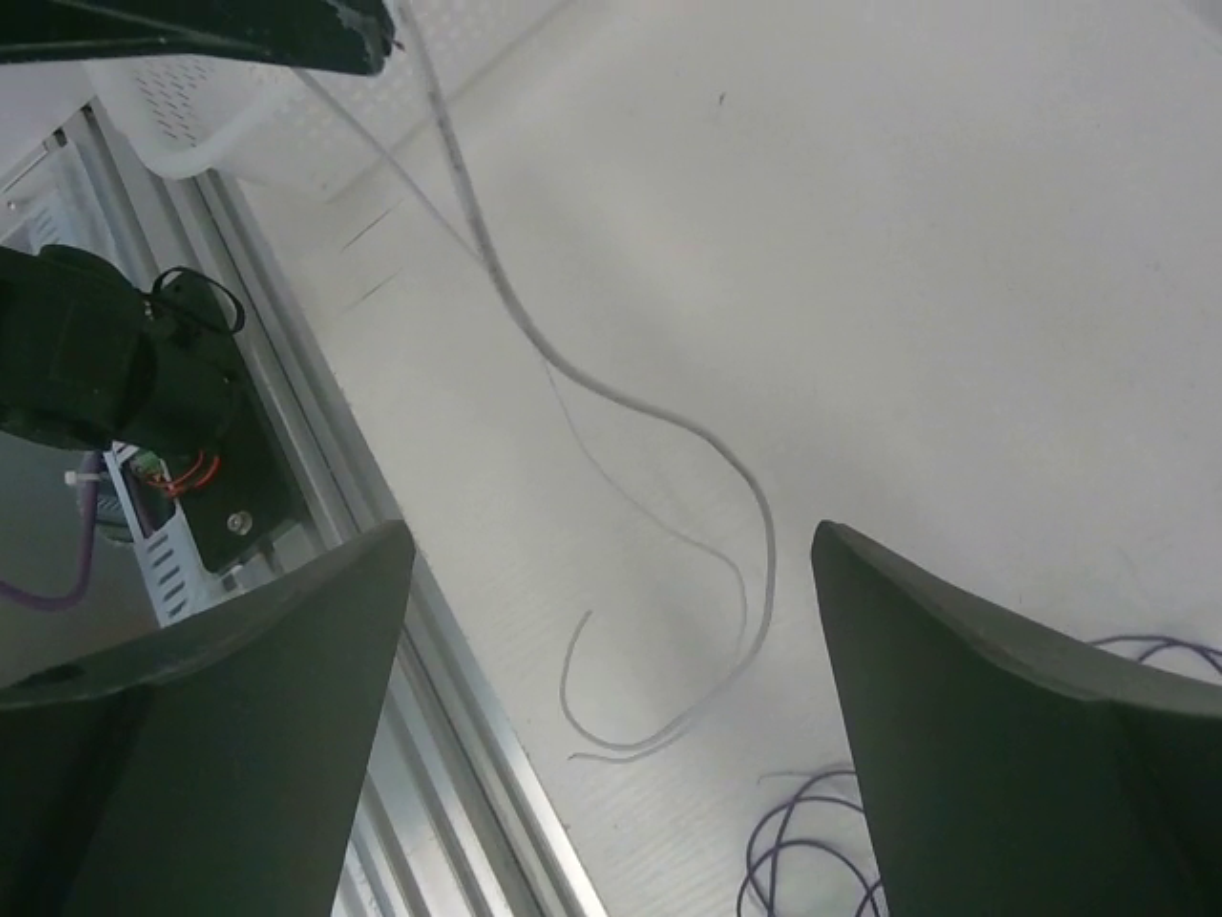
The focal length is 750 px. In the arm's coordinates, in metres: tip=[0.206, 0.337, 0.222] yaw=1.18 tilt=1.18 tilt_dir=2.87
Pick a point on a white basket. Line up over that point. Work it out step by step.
White basket: pixel (193, 115)
Where the gripper would land: (745, 627)
Offset right in the picture ≈ -0.295 m
Offset up in the picture ≈ 0.295 m
Picture right, in the arm's axes = (cos(yaw), sin(yaw)) = (cos(1.18), sin(1.18)) = (0.381, 0.925)
Picture up, in the arm's axes = (-sin(yaw), cos(yaw)) = (-0.925, 0.381)
Move = offset right · picture right + offset up · picture up = -0.295 · (0.381, 0.925) + 0.295 · (-0.925, 0.381) = (-0.385, -0.160) m
New position = tip + move = (0.206, 0.337) + (-0.385, -0.160) = (-0.179, 0.177) m
Distance to move = √((-0.385)² + (-0.160)²) = 0.417 m
Already lined up (within 0.02 m)? 0.417 ≥ 0.02, so no
